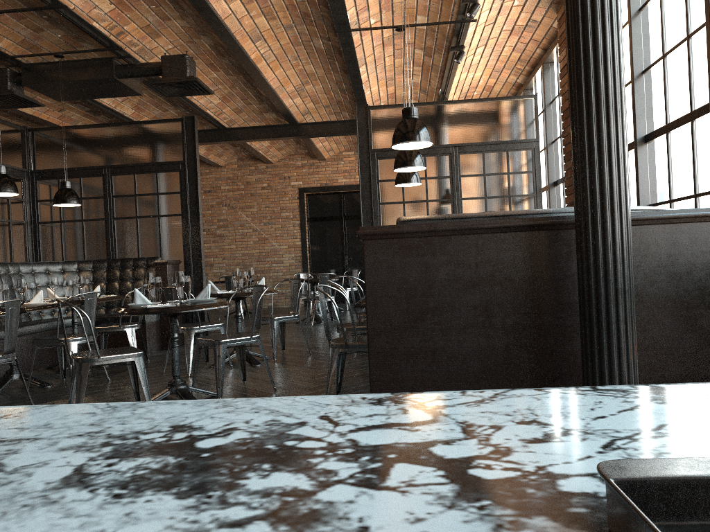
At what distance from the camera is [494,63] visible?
8.62m

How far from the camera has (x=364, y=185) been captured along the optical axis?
820 centimetres

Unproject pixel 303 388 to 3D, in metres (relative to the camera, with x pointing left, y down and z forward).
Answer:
(0.42, 0.99, 4.96)

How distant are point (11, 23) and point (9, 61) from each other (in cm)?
71

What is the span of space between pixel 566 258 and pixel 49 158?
791 centimetres

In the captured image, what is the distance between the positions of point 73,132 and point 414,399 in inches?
359

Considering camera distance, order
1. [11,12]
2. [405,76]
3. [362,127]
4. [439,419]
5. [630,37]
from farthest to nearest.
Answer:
[405,76], [362,127], [11,12], [630,37], [439,419]

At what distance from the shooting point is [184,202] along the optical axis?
8.31 m

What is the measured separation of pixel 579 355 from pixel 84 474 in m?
2.56

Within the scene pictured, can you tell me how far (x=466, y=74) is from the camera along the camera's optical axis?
891 cm

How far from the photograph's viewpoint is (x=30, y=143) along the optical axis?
8.48 m

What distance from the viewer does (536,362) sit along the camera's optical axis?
263 cm

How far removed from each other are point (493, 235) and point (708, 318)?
953mm

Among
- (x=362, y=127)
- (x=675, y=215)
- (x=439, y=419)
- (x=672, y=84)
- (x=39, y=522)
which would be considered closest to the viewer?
(x=39, y=522)

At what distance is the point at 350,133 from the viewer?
1070cm

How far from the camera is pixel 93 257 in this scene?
8446mm

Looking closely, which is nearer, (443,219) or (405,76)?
(443,219)

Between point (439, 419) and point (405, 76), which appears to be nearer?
point (439, 419)

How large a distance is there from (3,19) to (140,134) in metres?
2.33

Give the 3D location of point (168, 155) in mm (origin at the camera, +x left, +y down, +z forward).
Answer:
(2539, -1502, 8353)

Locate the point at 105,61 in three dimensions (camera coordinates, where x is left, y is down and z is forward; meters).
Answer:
(2.81, -2.30, 6.92)

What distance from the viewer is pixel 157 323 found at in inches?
307

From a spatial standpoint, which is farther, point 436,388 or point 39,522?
point 436,388
